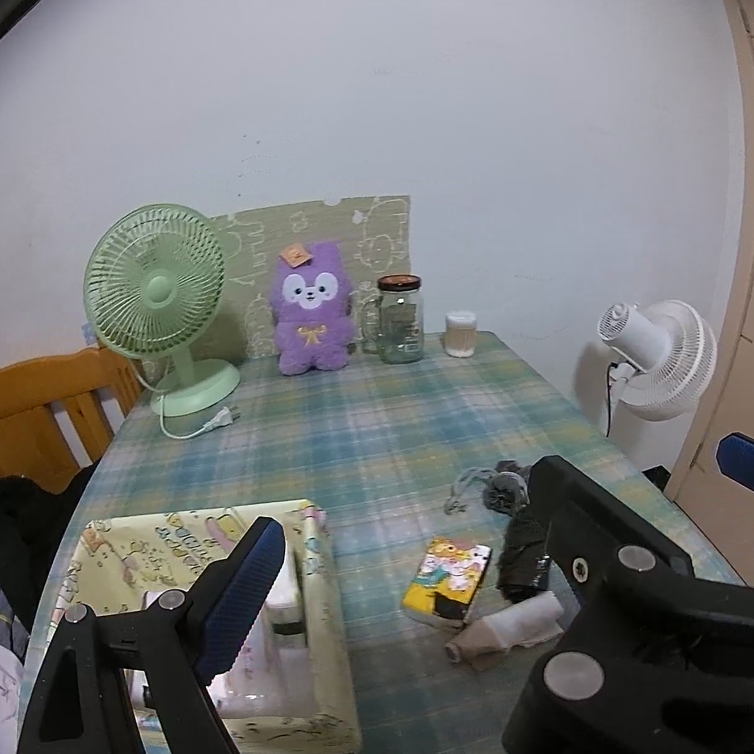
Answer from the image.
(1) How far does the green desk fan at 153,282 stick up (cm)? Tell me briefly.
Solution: It's 30.1 cm tall.
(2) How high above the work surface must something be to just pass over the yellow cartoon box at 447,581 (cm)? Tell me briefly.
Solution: It reaches 2.8 cm.
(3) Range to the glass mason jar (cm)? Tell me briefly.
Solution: 59.9 cm, roughly.
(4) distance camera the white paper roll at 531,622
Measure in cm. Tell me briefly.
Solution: It's about 24.5 cm away.
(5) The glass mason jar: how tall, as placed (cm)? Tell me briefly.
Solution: It stands 13.6 cm high.
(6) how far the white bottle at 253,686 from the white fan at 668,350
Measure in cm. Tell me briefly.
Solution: Roughly 87.9 cm.
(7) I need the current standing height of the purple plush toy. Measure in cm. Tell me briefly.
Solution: It's 18.3 cm tall.
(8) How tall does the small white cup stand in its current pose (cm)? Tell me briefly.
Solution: It stands 7.1 cm high.
